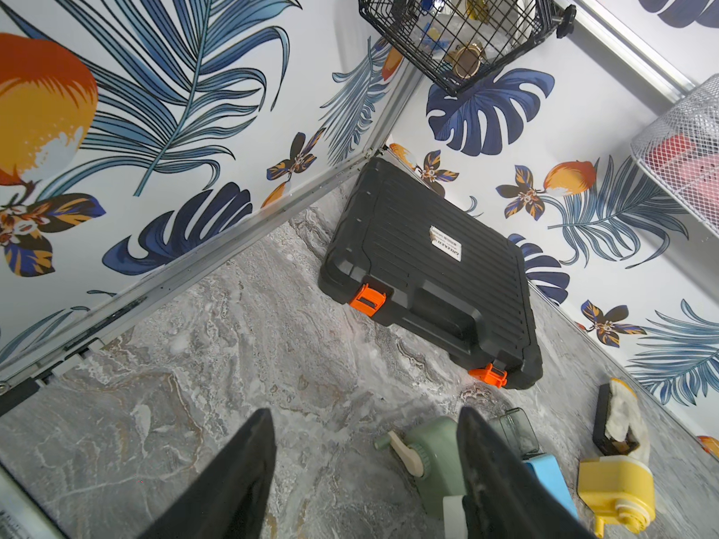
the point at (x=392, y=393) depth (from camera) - 41 cm
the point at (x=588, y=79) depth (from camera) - 51 cm
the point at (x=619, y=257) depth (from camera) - 62 cm
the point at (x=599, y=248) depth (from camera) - 63 cm
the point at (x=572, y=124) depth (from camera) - 55 cm
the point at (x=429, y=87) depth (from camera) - 65 cm
